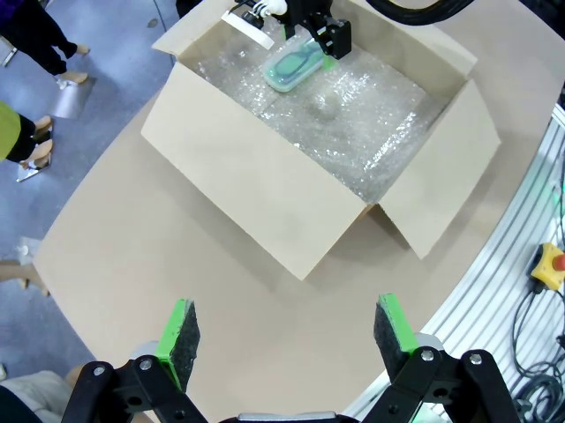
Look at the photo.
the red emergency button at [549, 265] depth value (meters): 0.500
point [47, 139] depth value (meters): 1.548
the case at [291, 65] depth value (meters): 0.480
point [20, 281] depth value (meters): 1.376
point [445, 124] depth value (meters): 0.365
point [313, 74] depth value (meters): 0.500
